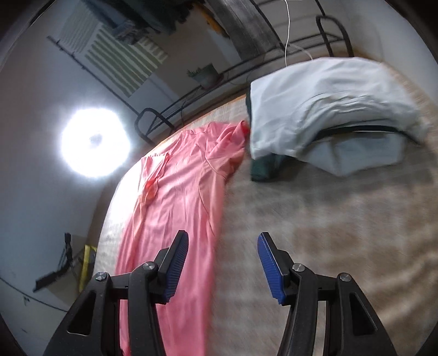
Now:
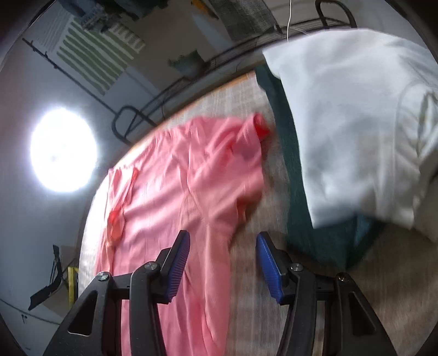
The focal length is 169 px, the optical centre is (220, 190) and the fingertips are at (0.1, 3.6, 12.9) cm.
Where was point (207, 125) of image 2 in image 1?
[217, 127]
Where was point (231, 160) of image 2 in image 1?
[229, 144]
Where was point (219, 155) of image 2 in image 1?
[223, 142]
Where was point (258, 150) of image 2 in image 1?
[242, 140]
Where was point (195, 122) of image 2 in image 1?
[211, 125]
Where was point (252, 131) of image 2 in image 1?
[240, 130]
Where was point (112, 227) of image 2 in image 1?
[147, 192]
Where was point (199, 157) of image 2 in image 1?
[212, 145]
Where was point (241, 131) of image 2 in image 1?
[234, 130]
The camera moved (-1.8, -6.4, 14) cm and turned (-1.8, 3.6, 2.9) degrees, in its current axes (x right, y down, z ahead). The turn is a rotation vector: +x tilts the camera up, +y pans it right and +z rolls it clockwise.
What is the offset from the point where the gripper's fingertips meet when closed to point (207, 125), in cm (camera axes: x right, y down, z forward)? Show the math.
In image 1: (217, 127)
Lens distortion: small
Corrected for the turn = (217, 127) rotated by (1.8, -3.6, -2.9) degrees = (203, 121)
Parallax in x = 203 - 207 = -4 px, too small to triangulate
Estimated depth ≈ 22.0 cm
Right of the camera ≈ -1.8 cm
Down from the camera ≈ -9.0 cm
Offset = (right, down, depth) - fingertips = (-1.8, -9.0, 22.0) - (0.1, 3.6, 12.9) = (-1.9, -12.6, 9.1) cm
Would closing now pinch that exact spot? no
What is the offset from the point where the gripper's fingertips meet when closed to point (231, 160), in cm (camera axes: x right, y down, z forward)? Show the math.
In image 1: (229, 144)
Lens distortion: small
Corrected for the turn = (229, 144) rotated by (1.8, -3.6, -2.9) degrees = (216, 138)
Parallax in y = 138 - 160 = -22 px
Pixels from centre = 138 - 190 = -52 px
Depth = (focal length · move down - pixels from centre · move ahead) / parallax = (169 · (-6.4) - (-52) · 14) / (-22) = (-1081.6 - (-728)) / (-22) = -353.6 / (-22) = 16.1 cm
Right of the camera = (x - centre x) · depth / focal length = (231 - 220) · 16.1 / 169 = 1.0 cm
Down from the camera = (y - centre y) · depth / focal length = (160 - 190) · 16.1 / 169 = -2.9 cm
Offset = (right, down, depth) - fingertips = (1.0, -2.9, 16.1) - (0.1, 3.6, 12.9) = (0.9, -6.5, 3.2) cm
Would closing now pinch that exact spot? no
